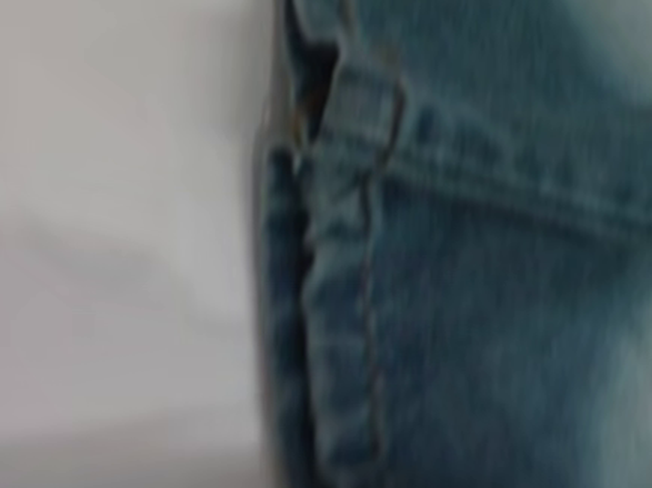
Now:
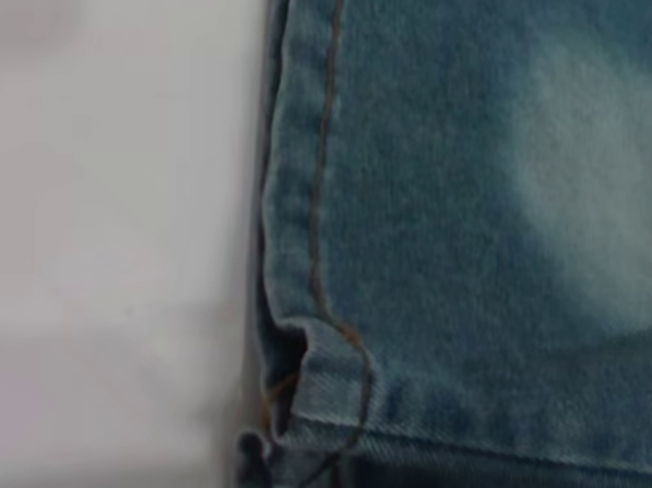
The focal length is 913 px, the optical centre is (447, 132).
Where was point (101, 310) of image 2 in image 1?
[120, 6]
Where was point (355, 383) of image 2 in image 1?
[386, 102]
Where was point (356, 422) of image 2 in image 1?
[387, 141]
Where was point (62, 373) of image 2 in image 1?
[82, 64]
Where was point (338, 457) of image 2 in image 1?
[368, 178]
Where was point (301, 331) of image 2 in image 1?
[333, 42]
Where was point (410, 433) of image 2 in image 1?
[440, 159]
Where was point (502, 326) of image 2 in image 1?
[527, 82]
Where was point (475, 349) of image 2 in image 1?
[500, 99]
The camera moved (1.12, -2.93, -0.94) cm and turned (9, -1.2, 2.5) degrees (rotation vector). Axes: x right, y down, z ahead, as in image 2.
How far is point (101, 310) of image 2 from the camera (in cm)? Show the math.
Match in image 1: (120, 6)
Lens distortion: small
Without the rotation = (120, 6) rotated by (-9, 1.2, -2.5) degrees = (142, 164)
Disparity in y = 164 − 310 = -146 px
Pixels from centre = 164 − 132 = 32 px
Depth = (focal length × move down − pixels from centre × move ahead) ÷ disparity = (913 × (-2.93) − 32 × (-0.94)) ÷ (-146) = (-2675.09 − (-30.08)) ÷ (-146) = -2645.01 ÷ (-146) = 18.1 cm
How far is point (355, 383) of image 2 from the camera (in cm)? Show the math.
Match in image 1: (386, 102)
Lens distortion: small
Without the rotation = (386, 102) rotated by (-9, 1.2, -2.5) degrees = (407, 248)
Disparity in y = 248 − 383 = -135 px
Pixels from centre = 248 − 132 = 116 px
Depth = (focal length × move down − pixels from centre × move ahead) ÷ disparity = (913 × (-2.93) − 116 × (-0.94)) ÷ (-135) = (-2675.09 − (-109.04)) ÷ (-135) = -2566.05 ÷ (-135) = 19.0 cm
